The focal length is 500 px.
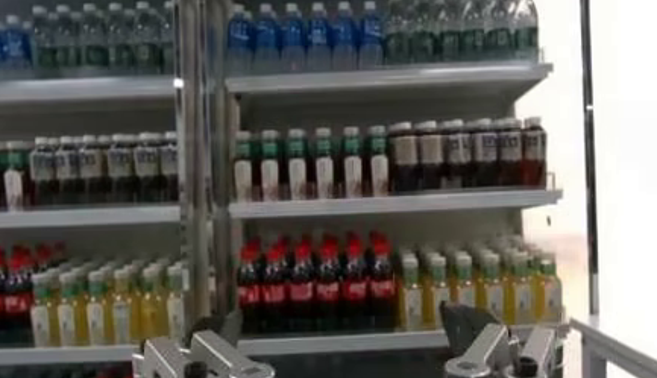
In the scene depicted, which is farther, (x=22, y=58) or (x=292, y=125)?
(x=292, y=125)

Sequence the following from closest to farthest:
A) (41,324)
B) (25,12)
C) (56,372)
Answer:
(41,324)
(56,372)
(25,12)

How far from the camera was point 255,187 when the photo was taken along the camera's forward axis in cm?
135.7

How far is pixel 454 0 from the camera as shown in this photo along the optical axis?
4.583 ft

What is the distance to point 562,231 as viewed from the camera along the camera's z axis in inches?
69.64

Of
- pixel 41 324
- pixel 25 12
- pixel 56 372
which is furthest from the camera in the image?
pixel 25 12

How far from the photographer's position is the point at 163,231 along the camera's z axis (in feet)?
5.311

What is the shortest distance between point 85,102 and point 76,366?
2.644 ft

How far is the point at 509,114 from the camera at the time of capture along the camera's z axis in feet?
5.560

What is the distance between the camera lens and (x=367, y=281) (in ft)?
4.328

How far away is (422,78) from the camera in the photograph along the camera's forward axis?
1356 millimetres

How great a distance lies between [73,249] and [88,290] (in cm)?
31.7

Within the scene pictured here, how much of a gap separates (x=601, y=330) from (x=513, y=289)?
27.5 centimetres

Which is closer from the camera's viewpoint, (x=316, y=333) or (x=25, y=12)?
(x=316, y=333)

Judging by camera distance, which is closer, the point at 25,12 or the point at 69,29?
the point at 69,29

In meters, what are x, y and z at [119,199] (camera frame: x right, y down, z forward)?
(-0.565, 0.029, 1.359)

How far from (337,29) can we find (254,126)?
44.3 cm

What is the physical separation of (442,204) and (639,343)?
0.544 metres

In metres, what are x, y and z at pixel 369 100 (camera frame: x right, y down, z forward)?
(0.128, -0.274, 1.588)

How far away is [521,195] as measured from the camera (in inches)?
51.70

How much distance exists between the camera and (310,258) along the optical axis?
133.4 cm

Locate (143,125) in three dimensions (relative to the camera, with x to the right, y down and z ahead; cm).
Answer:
(-59.9, -20.5, 163.9)

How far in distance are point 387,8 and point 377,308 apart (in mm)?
822
